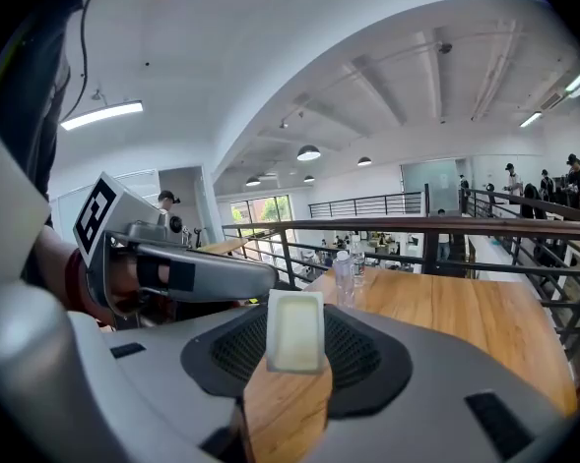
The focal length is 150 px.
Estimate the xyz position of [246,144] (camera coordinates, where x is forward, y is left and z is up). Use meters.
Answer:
(1.853, 0.604, 1.202)

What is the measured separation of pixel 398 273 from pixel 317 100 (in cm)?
398.2

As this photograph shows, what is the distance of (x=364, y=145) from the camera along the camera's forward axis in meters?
5.11

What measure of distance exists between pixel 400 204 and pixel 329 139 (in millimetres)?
3762

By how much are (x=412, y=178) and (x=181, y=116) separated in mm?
7511

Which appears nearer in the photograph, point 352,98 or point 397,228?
point 397,228

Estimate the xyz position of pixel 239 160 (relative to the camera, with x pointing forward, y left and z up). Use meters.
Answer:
(5.191, 1.902, 2.659)

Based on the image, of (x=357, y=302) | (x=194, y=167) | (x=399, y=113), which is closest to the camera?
(x=357, y=302)

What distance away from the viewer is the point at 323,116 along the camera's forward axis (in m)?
3.39

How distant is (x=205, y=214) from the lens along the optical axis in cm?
304.6

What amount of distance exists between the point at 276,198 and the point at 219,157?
469.9 centimetres

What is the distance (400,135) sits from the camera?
4081 millimetres

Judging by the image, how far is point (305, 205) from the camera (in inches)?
297.53

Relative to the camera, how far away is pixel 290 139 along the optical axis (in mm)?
4294

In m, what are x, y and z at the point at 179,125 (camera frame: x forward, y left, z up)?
(2.200, 2.186, 2.080)

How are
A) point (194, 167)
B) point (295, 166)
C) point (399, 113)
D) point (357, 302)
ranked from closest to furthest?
point (357, 302), point (194, 167), point (399, 113), point (295, 166)

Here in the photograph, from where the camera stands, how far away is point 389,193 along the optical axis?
5.12 m

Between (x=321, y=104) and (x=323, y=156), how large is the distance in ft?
11.87

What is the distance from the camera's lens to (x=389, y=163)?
4825 mm

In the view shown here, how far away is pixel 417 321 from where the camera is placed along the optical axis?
318 mm

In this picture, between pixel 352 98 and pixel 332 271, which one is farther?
pixel 352 98

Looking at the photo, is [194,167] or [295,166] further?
[295,166]

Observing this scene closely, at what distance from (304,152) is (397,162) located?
434.8 cm
